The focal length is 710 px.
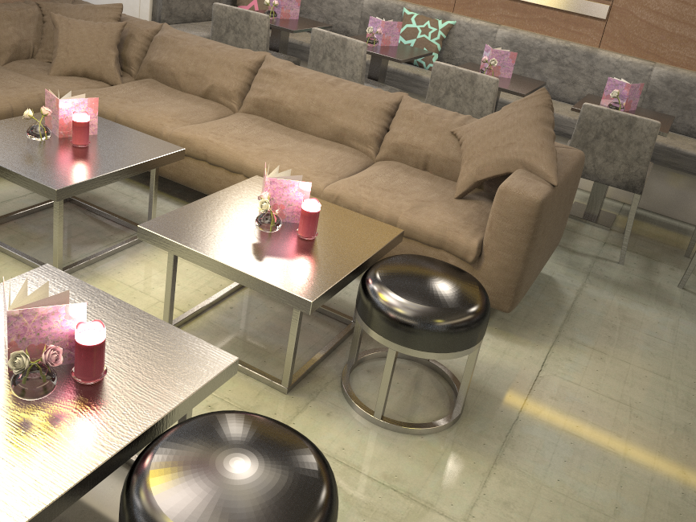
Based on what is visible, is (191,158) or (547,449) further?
(191,158)

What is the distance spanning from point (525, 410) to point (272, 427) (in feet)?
3.92

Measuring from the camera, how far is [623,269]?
3.60 metres

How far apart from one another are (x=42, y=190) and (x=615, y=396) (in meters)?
2.15

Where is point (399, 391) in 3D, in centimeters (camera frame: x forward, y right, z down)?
(243, 17, 43)

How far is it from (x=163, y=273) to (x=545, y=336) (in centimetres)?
155

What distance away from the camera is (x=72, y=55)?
3.57 meters

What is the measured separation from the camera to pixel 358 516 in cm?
194

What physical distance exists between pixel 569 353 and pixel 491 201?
69cm

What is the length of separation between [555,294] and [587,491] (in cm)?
121

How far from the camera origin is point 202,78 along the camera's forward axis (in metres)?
3.60

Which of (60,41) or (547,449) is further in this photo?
(60,41)

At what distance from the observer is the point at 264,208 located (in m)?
2.32

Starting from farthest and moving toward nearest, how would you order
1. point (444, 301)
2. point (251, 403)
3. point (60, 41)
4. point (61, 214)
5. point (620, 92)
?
1. point (620, 92)
2. point (60, 41)
3. point (61, 214)
4. point (251, 403)
5. point (444, 301)

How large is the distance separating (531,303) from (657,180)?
1.82 meters

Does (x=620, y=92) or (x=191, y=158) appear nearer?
(x=191, y=158)

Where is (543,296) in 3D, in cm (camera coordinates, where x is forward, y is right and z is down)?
(320, 88, 16)

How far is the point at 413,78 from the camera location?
477 centimetres

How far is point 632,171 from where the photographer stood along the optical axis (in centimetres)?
346

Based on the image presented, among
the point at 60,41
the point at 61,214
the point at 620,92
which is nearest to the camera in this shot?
the point at 61,214

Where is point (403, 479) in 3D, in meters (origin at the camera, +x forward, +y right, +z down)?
(2.08, 0.16, 0.62)

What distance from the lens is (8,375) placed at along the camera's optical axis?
5.19ft

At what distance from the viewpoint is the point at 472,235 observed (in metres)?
2.72
